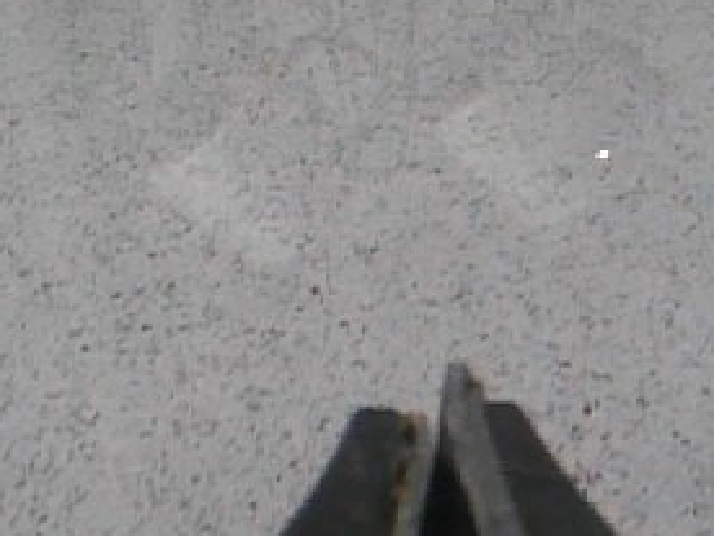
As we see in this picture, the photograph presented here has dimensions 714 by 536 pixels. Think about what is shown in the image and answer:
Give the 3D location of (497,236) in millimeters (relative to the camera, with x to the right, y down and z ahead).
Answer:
(43, -10, 391)

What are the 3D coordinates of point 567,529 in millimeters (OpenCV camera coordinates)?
(15, 18, 88)

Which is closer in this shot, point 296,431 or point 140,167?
point 296,431

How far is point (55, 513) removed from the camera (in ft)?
1.025

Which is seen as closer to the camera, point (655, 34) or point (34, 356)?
point (34, 356)

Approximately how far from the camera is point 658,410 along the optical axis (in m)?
0.328

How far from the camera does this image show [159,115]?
0.456 meters

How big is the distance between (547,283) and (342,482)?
0.281m

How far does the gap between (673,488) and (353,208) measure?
144 millimetres

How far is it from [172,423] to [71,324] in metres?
0.053

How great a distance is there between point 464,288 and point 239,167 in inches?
3.87

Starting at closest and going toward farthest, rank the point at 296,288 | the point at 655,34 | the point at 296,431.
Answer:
the point at 296,431 → the point at 296,288 → the point at 655,34

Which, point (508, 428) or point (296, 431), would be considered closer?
point (508, 428)

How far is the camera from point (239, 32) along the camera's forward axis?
1.655ft

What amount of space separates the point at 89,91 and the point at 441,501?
39.1 centimetres

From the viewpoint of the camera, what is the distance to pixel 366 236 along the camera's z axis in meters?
0.393

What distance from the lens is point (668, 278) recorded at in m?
0.371

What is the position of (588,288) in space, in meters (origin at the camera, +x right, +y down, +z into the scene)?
(0.067, 0.006, 0.369)

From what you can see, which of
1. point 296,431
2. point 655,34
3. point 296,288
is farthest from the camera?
point 655,34

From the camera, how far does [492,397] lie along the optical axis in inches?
13.21

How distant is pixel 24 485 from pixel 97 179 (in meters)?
0.133

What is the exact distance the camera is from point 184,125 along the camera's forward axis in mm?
451

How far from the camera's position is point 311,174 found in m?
0.422
